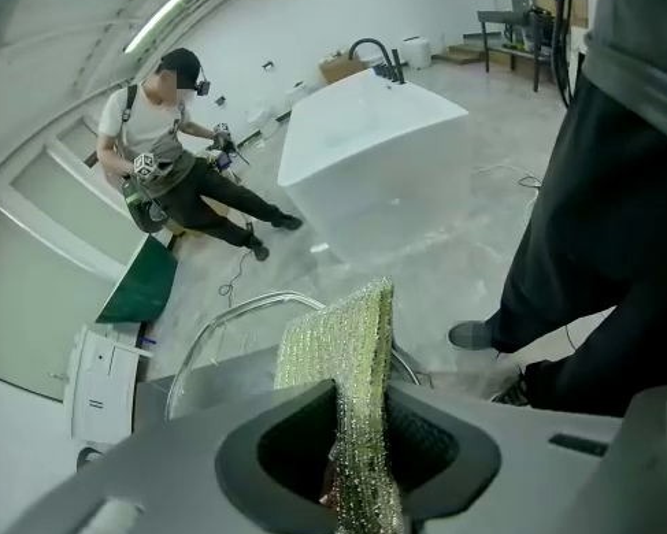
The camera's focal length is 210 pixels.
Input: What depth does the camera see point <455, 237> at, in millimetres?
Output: roughly 965 mm
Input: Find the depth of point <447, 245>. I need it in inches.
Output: roughly 38.0 in
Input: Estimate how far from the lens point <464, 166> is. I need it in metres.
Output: roughly 0.728 m
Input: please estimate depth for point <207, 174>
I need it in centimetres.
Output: roughly 113.2 cm
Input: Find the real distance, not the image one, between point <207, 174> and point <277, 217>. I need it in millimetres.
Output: roughly 564 mm
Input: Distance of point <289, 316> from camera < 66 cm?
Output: nope
